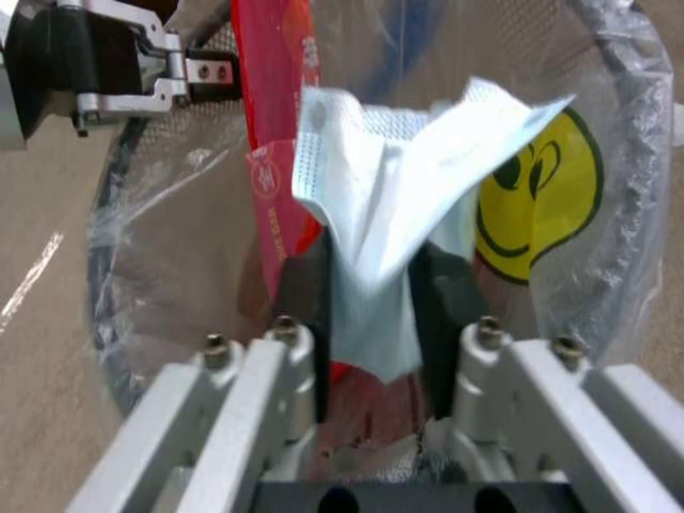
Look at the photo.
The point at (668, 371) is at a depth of 533 millimeters.
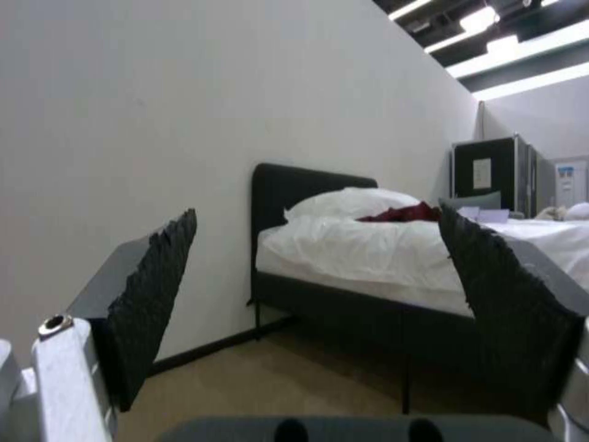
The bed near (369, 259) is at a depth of 1196 millimeters.
